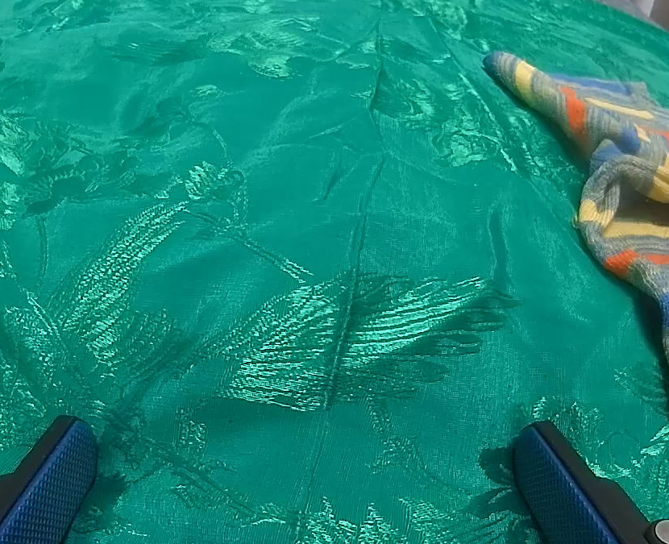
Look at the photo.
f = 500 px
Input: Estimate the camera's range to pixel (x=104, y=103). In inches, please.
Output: 6.9 in.
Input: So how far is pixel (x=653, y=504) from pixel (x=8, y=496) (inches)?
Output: 5.1 in.
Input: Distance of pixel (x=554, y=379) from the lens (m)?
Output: 0.109 m.
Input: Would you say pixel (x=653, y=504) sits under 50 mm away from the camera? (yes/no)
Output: No.
